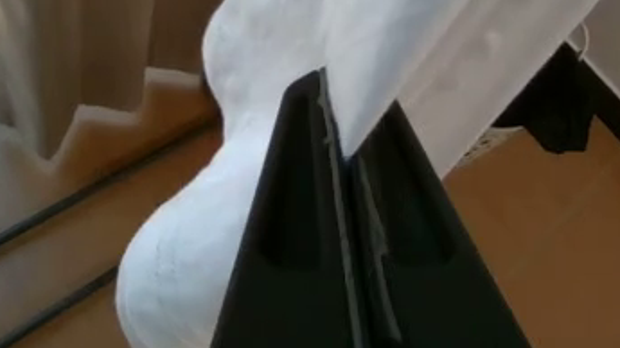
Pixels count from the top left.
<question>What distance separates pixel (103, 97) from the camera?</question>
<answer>about 1116 millimetres</answer>
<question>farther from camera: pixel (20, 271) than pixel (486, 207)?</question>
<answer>no</answer>
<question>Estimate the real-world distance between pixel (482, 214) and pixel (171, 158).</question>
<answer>about 753 millimetres</answer>
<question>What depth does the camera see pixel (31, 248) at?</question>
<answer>about 1070 millimetres</answer>
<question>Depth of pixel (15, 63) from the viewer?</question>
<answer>about 846 millimetres</answer>
